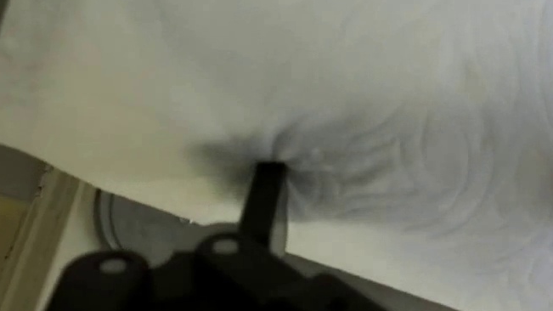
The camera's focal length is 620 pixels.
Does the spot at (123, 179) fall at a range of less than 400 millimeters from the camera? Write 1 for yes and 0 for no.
1
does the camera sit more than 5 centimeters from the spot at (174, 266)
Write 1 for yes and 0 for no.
1
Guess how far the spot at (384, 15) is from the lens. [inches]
Roughly 5.4 inches
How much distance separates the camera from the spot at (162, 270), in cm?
Roughly 11.9 centimeters
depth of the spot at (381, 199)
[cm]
Roughly 15.3 centimeters
